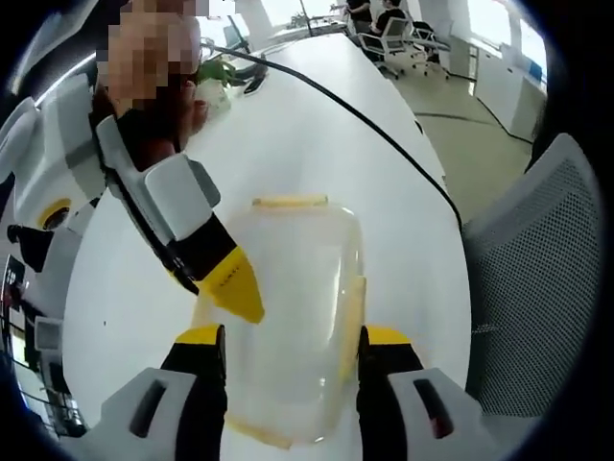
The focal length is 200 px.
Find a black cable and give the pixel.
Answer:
(365, 120)

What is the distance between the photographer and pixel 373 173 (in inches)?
9.64

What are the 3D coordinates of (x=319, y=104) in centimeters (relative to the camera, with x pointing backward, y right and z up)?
(-36.3, 3.8, 26.7)

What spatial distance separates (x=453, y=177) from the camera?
1074 mm

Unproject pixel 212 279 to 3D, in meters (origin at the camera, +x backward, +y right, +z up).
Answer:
(-0.090, -0.043, -0.022)

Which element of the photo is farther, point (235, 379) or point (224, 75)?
point (224, 75)

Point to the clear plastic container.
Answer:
(288,279)

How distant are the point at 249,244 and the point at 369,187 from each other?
0.161m

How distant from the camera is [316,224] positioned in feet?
0.755

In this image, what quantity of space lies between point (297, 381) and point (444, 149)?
170.7cm

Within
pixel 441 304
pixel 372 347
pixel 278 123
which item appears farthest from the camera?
pixel 278 123

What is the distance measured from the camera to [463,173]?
3.494ft

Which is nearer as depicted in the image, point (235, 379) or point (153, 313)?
point (235, 379)

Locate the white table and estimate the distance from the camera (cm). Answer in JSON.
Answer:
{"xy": [316, 144], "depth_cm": 29.9}

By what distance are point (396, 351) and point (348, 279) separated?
0.118 metres

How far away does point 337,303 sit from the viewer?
183mm

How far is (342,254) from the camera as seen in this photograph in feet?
0.671

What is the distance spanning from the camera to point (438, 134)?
1263 millimetres

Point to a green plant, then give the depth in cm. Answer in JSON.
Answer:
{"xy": [215, 77], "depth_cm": 39.1}

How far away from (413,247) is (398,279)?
3.9 centimetres

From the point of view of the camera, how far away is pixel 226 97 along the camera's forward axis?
47.1 centimetres

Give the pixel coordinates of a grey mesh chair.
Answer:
(536, 288)
